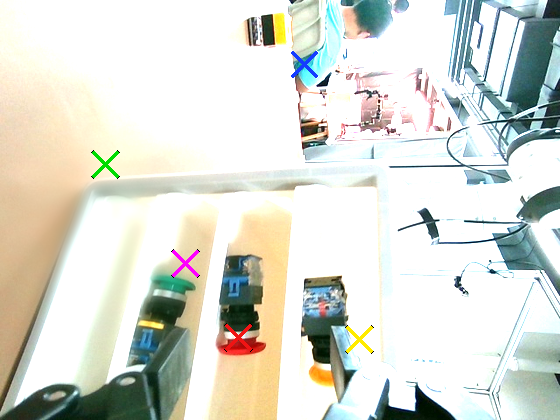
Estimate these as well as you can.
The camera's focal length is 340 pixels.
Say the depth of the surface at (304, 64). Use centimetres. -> 178.1
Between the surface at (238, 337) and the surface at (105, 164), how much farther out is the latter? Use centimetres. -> 9.9
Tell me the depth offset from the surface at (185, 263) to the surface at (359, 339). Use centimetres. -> -6.8
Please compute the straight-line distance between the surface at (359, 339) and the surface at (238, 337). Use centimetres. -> 9.3
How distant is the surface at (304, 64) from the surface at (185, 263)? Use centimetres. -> 169.1
